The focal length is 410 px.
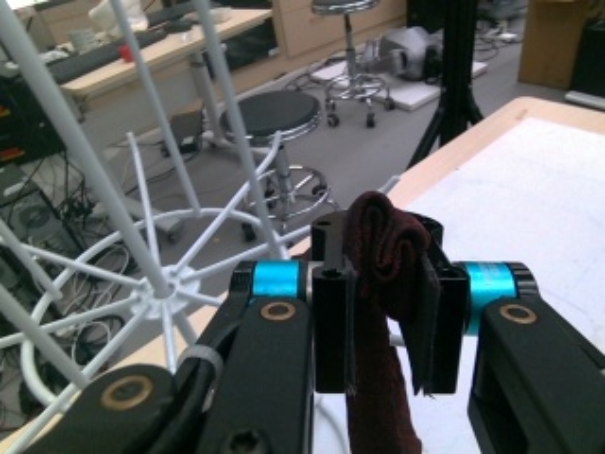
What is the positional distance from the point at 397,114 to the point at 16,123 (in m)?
2.020

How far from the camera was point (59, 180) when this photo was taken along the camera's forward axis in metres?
2.201

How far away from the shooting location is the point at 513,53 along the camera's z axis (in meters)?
2.579

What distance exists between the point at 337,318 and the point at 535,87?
2.561m

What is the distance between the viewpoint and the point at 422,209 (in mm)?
497

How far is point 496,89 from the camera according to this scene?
2214mm

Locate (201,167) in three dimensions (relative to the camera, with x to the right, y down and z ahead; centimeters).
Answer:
(-49.7, -29.5, 207.9)

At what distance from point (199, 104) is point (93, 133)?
91.3 centimetres

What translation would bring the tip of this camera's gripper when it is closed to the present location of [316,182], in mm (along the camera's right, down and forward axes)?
(42, -187, 1555)

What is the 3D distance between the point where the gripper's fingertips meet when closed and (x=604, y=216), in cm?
45.3

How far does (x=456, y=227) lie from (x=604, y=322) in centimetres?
17.2

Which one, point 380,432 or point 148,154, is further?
point 148,154

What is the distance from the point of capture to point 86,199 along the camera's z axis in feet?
6.413

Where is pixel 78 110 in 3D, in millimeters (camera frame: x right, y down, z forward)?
(-804, -419, 1534)

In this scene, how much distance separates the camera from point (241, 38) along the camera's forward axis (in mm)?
2610

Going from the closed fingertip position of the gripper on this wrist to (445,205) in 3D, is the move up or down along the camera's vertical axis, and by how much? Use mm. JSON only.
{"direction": "up", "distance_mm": 34}

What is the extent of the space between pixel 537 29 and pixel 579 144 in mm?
1921

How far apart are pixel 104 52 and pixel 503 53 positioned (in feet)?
7.880

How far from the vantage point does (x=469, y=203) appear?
49.0 cm

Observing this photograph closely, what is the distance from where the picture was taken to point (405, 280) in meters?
0.095

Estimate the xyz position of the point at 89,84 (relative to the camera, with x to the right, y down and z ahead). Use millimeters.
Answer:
(-577, -389, 1158)

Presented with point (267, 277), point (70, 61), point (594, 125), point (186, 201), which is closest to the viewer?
point (267, 277)

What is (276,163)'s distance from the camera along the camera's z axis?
4.641ft

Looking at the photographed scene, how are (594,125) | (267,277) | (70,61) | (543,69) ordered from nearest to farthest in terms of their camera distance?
1. (267,277)
2. (594,125)
3. (70,61)
4. (543,69)

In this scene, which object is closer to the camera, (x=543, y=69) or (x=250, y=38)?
(x=543, y=69)

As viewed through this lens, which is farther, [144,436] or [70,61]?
[70,61]

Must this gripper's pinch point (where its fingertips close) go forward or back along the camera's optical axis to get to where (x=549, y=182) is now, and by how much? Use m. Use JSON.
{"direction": "forward", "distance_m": 0.382}
